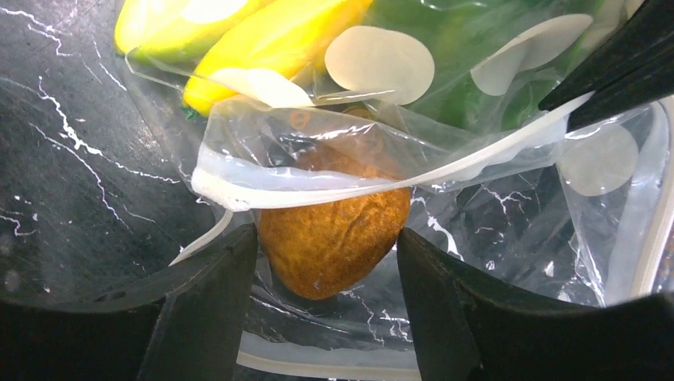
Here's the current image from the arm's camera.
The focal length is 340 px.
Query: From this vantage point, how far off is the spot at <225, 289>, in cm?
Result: 10.8 cm
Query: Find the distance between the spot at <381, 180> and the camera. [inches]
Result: 4.0 in
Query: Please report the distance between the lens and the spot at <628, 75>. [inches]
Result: 3.1 in
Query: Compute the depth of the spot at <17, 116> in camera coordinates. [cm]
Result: 12.8 cm
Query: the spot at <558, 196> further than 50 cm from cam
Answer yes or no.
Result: no
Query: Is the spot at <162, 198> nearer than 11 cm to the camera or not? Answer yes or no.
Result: no
